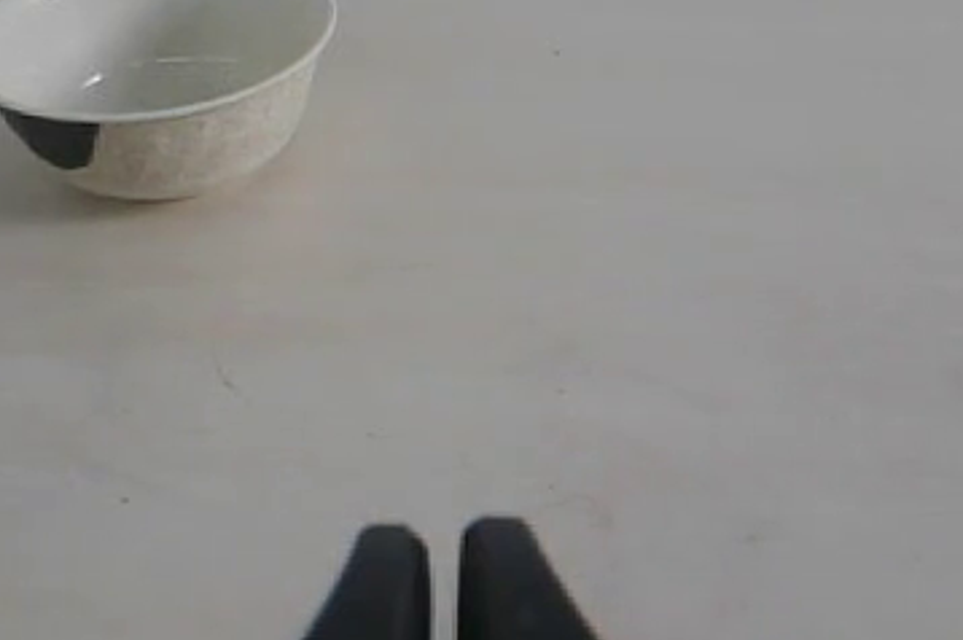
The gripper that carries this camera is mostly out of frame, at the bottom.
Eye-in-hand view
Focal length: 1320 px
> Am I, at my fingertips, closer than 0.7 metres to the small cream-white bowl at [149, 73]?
yes
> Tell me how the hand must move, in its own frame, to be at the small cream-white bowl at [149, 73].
0.108 metres to the left, then 0.036 metres down, then 0.396 metres forward
